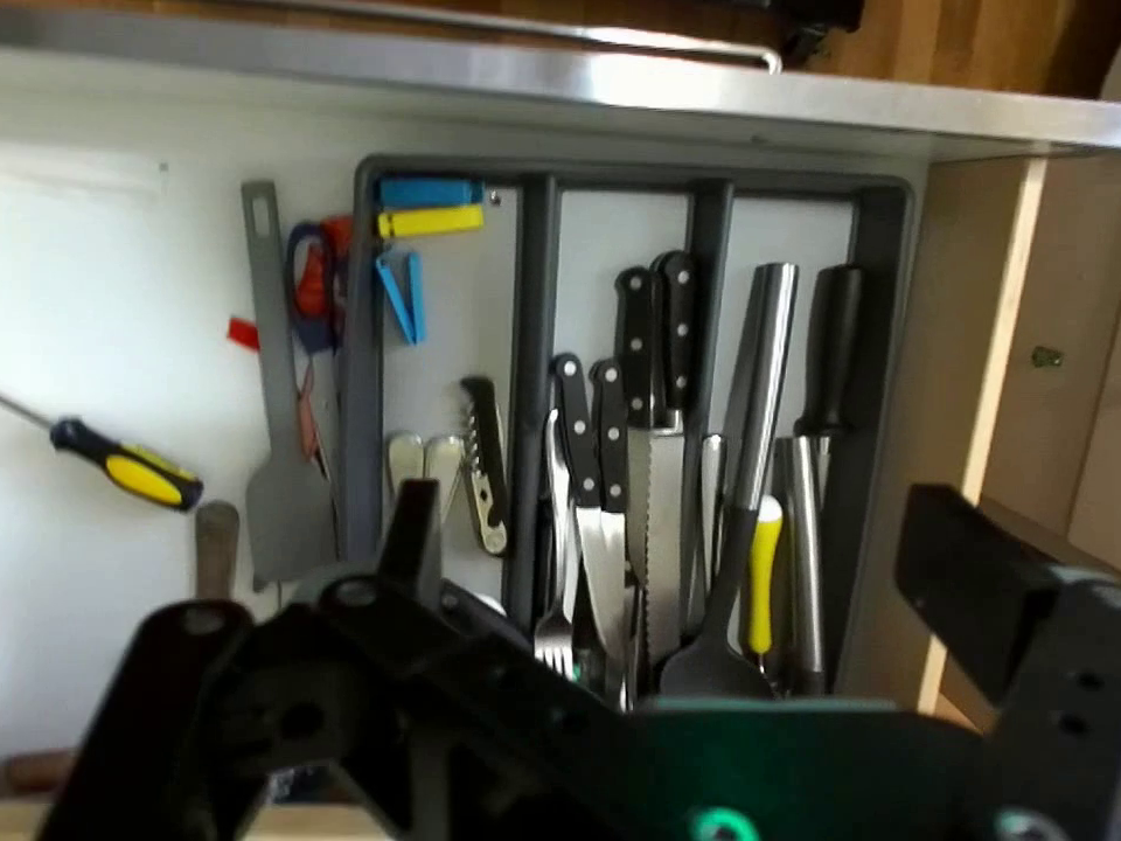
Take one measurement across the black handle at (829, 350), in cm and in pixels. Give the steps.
Real size ≈ 10.9 cm
Opposite edges: (819, 435), (840, 267)
Apparent size = √((840 − 819)² + (435 − 267)²) = 169 px
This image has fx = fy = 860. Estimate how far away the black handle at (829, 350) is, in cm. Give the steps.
Distance = focal length × real size ÷ apparent size = 860 × 10.9 ÷ 169 = 55.5 cm
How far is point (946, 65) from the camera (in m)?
1.198
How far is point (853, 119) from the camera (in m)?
0.404
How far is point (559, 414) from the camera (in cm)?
55.5
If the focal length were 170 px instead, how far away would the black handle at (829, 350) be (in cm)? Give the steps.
Distance = focal length × real size ÷ apparent size = 170 × 10.9 ÷ 169 = 11.0 cm
